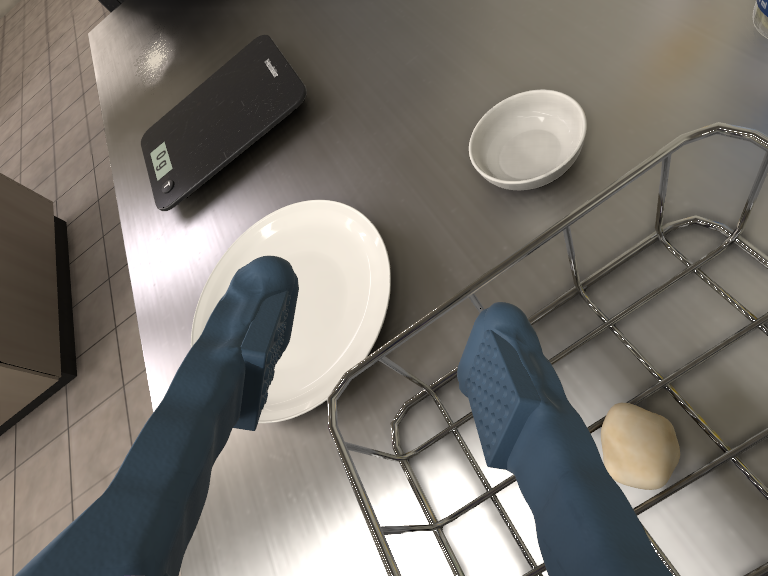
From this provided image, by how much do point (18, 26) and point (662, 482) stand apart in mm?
6247

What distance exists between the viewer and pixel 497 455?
109 millimetres

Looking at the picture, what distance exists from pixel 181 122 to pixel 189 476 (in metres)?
0.616

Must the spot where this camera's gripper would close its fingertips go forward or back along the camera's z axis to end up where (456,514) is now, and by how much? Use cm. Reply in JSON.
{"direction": "forward", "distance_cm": 14.8}

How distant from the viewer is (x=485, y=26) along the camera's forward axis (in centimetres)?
45.3

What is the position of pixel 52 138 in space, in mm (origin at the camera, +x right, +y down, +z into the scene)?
(-2185, -985, 3081)

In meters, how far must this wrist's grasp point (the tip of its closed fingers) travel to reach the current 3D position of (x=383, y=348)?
0.118

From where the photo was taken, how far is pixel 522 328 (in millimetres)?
126

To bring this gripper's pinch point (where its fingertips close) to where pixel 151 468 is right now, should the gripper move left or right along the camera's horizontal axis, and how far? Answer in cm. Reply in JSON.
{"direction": "left", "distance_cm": 3.3}

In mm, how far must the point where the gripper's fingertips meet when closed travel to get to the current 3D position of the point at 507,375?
40

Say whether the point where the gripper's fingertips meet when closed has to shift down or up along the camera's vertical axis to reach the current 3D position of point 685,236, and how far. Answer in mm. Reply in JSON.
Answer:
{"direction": "up", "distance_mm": 44}

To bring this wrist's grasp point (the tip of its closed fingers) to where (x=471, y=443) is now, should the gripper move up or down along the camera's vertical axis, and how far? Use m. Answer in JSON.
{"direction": "down", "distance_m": 0.089}

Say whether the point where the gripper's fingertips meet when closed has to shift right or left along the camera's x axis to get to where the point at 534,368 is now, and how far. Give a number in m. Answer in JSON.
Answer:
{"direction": "right", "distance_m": 0.037}

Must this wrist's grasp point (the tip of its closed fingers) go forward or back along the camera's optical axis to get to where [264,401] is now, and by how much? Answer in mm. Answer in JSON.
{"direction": "back", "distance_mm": 32}

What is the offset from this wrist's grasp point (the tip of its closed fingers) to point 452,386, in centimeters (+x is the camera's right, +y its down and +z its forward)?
(4.8, 5.7, 18.7)

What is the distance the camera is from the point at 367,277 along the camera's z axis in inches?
14.88

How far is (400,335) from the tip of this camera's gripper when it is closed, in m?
0.116

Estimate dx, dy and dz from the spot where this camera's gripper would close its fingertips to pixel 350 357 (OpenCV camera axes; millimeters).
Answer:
(-25, 41, 215)

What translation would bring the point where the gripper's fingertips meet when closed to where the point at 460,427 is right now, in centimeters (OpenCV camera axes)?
(5.1, 8.1, 17.3)

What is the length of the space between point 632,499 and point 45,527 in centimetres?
210.8
